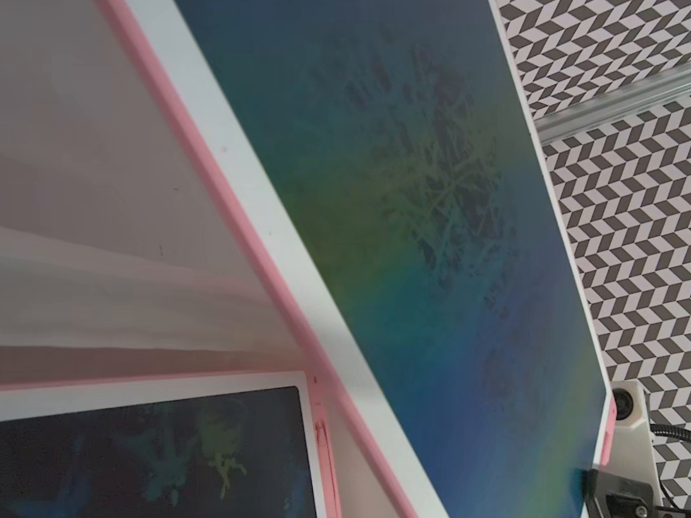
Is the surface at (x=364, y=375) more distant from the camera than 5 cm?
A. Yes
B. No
A
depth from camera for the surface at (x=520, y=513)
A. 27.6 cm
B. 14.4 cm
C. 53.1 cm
B
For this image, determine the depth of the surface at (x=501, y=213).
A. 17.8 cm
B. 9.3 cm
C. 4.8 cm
A
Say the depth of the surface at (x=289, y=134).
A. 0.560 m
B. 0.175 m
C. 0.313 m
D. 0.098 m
D
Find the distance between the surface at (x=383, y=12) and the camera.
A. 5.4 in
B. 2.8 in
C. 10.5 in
A
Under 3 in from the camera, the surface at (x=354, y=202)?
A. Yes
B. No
B
